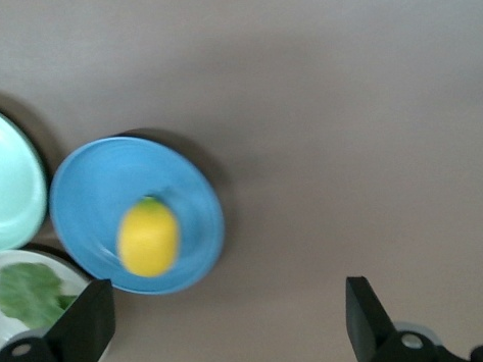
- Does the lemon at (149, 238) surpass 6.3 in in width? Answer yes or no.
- no
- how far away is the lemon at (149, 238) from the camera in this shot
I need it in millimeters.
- 417 mm
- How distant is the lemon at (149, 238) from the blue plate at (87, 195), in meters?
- 0.108 m
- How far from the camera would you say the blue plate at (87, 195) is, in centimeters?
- 46.7 cm
